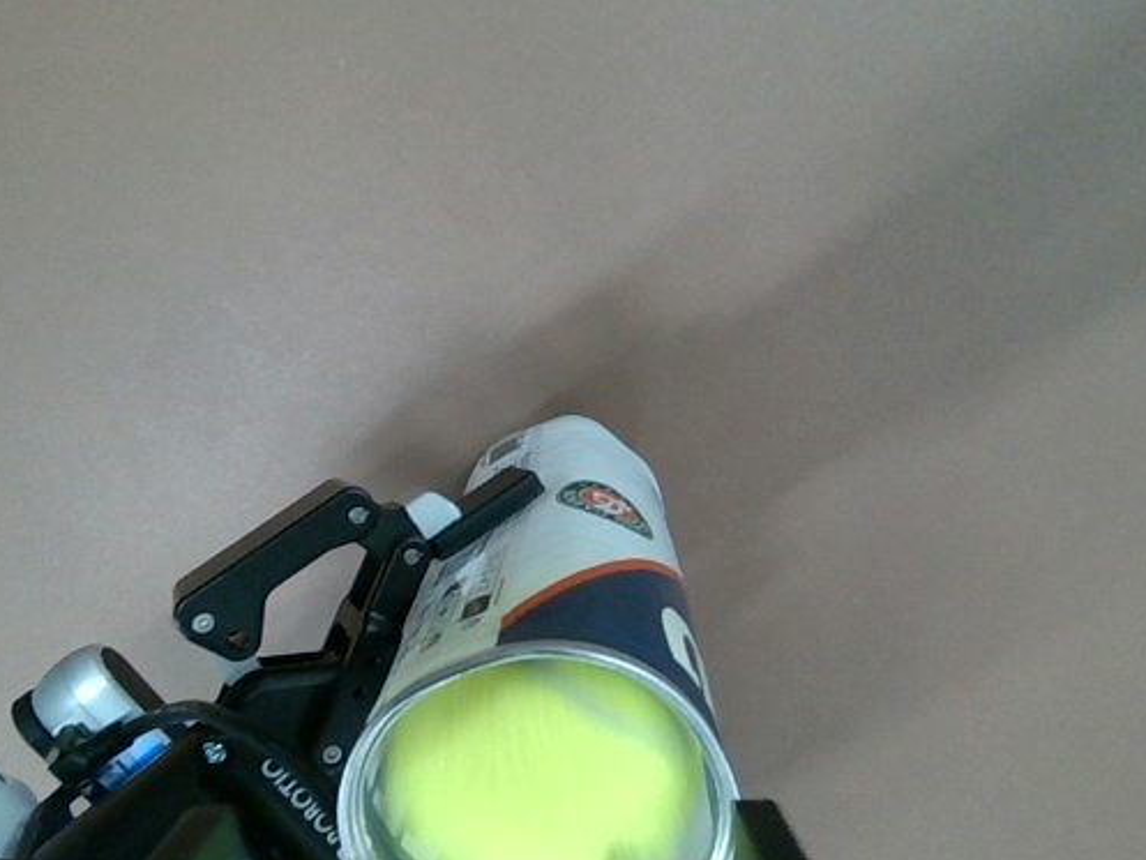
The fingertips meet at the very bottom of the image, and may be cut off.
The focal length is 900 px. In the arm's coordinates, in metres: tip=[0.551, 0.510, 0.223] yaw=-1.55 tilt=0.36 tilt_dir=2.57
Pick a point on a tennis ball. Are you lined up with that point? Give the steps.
Tennis ball: pixel (543, 805)
Where the gripper would land: (516, 736)
Offset right in the picture ≈ 0.006 m
Offset up in the picture ≈ -0.016 m
Picture right, in the arm's axes = (cos(yaw), sin(yaw)) = (cos(-1.55), sin(-1.55)) = (0.021, -1.000)
Picture up, in the arm's axes = (-sin(yaw), cos(yaw)) = (1.000, 0.021)
Move = offset right · picture right + offset up · picture up = 0.006 · (0.021, -1.000) + (-0.016) · (1.000, 0.021) = (-0.016, -0.006) m
Target = tip + move = (0.551, 0.510) + (-0.016, -0.006) = (0.535, 0.504) m
Length of the move = √((-0.016)² + (-0.006)²) = 0.017 m
Lined up (within 0.02 m)? 0.017 < 0.02, so yes
